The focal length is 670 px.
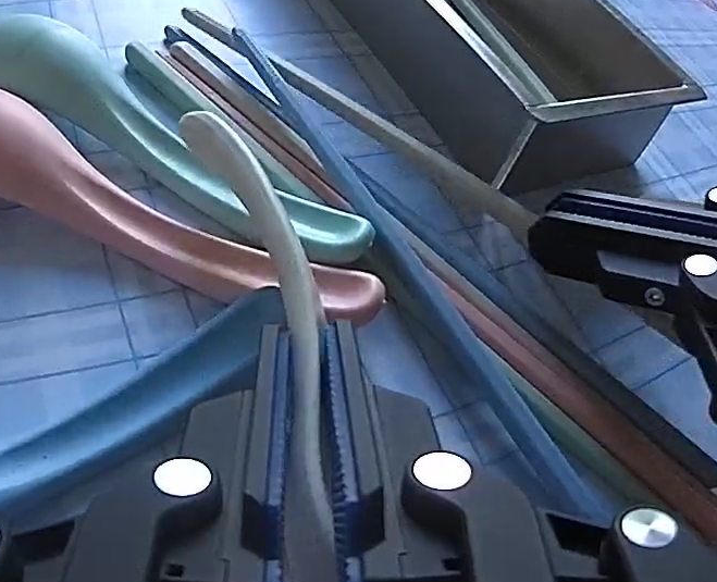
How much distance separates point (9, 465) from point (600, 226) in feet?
0.474

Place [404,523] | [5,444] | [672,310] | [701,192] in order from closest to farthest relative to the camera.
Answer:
1. [404,523]
2. [5,444]
3. [672,310]
4. [701,192]

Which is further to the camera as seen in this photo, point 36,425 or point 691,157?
point 691,157

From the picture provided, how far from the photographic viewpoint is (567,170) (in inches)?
8.61

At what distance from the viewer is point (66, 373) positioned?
13.7 centimetres

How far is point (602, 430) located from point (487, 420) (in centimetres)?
3.1

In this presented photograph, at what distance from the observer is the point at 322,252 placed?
162 mm

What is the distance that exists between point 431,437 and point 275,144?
0.120 metres

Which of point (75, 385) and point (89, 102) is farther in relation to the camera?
point (89, 102)

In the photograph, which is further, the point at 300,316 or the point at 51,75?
the point at 51,75

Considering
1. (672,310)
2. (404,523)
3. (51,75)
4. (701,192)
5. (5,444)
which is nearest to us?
(404,523)

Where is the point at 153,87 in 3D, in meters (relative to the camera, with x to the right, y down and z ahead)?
(-0.064, -0.063, 0.195)

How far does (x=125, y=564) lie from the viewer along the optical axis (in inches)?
2.55

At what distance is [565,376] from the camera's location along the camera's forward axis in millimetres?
170

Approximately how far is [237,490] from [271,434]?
1.2cm

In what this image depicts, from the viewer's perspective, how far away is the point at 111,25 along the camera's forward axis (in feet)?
0.691

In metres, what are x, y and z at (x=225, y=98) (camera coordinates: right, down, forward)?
(-0.041, -0.059, 0.197)

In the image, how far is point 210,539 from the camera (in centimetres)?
7.5

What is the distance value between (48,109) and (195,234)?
0.060 meters

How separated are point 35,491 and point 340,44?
0.190m

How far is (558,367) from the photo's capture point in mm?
172

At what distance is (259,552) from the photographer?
76 millimetres

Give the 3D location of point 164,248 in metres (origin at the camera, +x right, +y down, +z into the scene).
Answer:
(-0.046, -0.010, 0.156)
